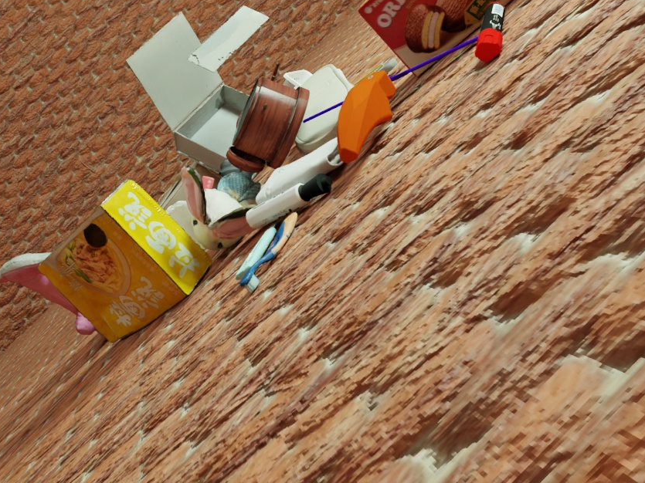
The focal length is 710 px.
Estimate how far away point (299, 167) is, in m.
0.828
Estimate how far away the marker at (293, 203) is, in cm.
80.0
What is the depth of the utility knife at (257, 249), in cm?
77.7
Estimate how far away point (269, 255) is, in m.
0.720
